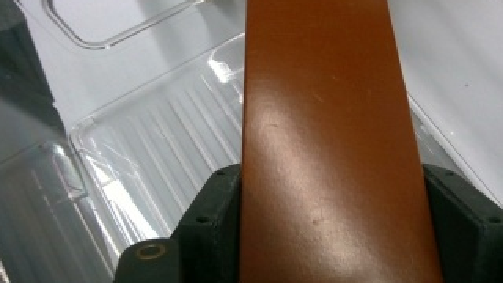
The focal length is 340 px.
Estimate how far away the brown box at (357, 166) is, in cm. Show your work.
Actual size ≈ 4.7 cm
Edge pixels: (242, 166), (420, 166)
Size in pixels = 420 - 242 = 178 px
Depth = focal length · actual size / size in pixels = 340 · 4.7 / 178 = 9.0 cm
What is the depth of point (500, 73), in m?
0.181
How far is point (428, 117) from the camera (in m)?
0.172
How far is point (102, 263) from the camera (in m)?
0.146
